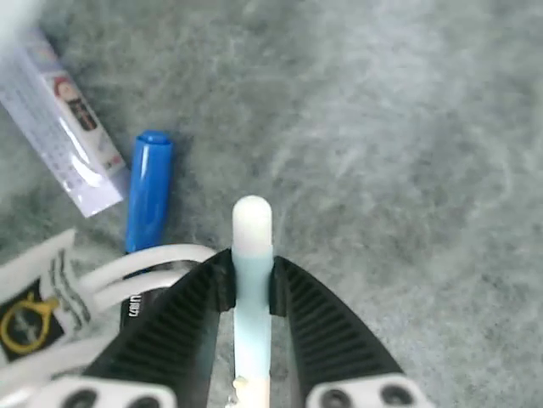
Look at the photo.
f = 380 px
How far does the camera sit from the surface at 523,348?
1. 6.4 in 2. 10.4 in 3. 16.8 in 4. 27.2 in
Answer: 1
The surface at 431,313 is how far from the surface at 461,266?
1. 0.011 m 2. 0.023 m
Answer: 2
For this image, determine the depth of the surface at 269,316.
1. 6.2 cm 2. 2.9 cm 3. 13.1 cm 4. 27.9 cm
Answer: 3
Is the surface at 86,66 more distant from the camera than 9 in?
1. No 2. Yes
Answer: 1
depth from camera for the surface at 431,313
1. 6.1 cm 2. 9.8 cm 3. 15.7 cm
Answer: 3
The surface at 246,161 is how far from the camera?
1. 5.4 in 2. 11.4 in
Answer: 1
